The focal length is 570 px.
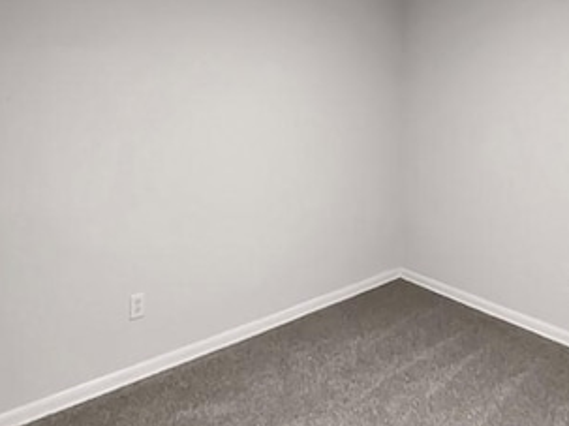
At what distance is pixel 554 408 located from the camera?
2.41m

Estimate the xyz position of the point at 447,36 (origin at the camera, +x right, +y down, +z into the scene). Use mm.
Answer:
(1026, -1101, 3432)

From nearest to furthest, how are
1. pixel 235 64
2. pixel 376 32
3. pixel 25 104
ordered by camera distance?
1. pixel 25 104
2. pixel 235 64
3. pixel 376 32

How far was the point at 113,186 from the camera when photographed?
2728 millimetres

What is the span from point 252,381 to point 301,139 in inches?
54.6

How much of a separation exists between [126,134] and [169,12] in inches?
24.3

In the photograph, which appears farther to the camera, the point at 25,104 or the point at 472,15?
the point at 472,15

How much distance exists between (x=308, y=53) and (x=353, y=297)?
1591 mm

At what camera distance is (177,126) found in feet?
9.44

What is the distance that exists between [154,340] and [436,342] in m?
1.48

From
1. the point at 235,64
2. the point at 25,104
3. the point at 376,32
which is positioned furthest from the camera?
the point at 376,32

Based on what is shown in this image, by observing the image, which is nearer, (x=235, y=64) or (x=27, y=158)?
(x=27, y=158)

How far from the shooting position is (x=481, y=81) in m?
3.26

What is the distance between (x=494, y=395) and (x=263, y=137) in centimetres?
178

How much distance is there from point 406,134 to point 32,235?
7.78 ft

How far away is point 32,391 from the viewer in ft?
8.66

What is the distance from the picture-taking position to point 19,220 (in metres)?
2.52

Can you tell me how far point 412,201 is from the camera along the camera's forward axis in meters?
3.89

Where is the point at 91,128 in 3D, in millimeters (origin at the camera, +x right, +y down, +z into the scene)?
(-831, -375, 2638)

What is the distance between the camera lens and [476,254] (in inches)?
136

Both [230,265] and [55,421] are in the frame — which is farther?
[230,265]

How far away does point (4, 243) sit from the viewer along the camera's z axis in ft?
8.19

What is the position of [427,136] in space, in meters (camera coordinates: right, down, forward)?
(0.96, -0.51, 3.68)
